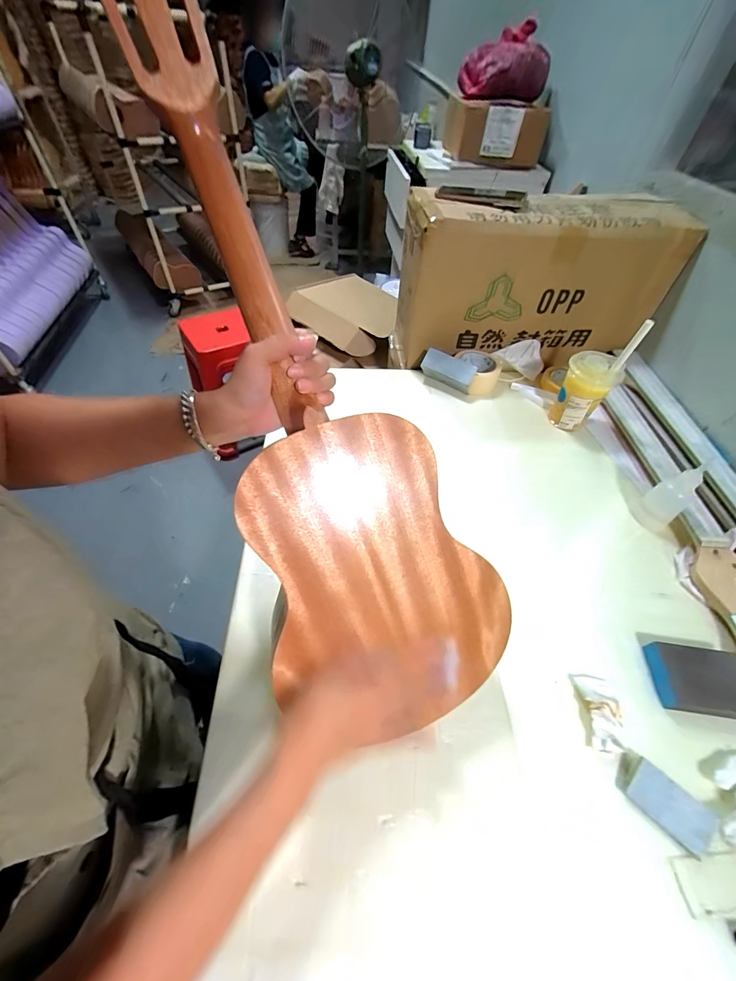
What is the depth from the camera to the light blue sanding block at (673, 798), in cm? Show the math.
Edges: (618, 764), (713, 842)
Physical size across the view ≈ 12.1 cm
Size in pixels = √((713 - 618)² + (842 - 764)²) = 123 px
Focal length ≈ 370 px
Distance from the camera = focal length × physical size / size in pixels = 370 × 12.1 / 123 = 36.4 cm
